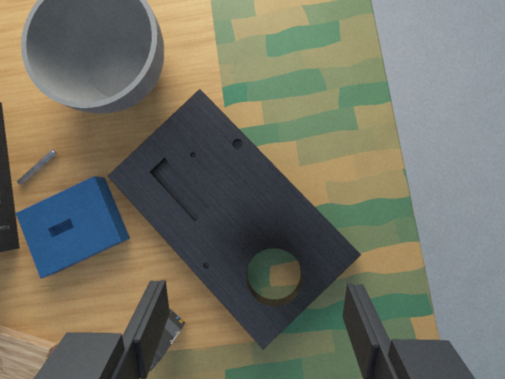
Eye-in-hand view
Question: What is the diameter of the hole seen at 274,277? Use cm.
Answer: 4 centimetres

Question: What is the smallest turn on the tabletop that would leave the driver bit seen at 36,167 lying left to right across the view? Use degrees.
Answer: 42 deg

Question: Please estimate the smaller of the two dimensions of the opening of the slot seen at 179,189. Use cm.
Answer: 2 centimetres

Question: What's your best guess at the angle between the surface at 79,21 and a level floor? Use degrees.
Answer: 64 deg

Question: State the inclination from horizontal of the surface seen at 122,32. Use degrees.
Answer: 44 deg

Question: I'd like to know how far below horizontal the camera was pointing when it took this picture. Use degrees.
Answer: 87 deg

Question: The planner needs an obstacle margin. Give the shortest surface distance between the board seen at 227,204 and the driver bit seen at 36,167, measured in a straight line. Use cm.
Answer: 6 centimetres

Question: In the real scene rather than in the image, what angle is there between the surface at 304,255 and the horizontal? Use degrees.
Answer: 0 deg

